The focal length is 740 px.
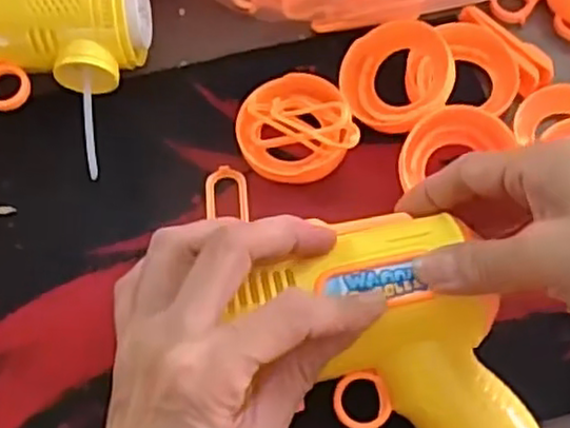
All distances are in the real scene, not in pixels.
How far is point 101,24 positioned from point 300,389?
0.693 ft

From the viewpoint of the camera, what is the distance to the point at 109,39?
37.5 centimetres

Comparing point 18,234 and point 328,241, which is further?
point 18,234

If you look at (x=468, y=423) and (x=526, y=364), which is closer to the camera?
(x=468, y=423)

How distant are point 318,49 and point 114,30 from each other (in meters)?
0.110

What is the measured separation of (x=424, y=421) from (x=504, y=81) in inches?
7.38

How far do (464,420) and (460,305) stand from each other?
4.6 cm

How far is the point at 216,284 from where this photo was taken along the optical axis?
26.5cm

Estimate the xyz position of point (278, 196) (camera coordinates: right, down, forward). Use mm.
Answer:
(-3, -9, 366)

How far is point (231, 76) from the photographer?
16.14 inches

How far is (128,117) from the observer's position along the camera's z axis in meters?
0.391

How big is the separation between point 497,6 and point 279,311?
0.253m

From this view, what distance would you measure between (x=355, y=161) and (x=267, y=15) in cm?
10.9

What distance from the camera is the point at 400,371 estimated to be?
0.304 meters

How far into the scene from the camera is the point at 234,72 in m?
0.412

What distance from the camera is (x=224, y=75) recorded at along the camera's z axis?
1.346 ft

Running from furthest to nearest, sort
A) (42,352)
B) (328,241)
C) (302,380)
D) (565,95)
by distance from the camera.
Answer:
(565,95) > (42,352) > (328,241) > (302,380)

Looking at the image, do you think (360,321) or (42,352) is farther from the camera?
(42,352)

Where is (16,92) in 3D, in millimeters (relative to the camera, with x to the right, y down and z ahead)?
(-138, -63, 385)

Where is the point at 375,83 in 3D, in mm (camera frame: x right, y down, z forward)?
(48, -69, 392)

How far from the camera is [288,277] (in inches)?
11.59

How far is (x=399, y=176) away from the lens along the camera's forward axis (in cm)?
36.2

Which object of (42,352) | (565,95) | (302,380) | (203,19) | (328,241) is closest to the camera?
(302,380)
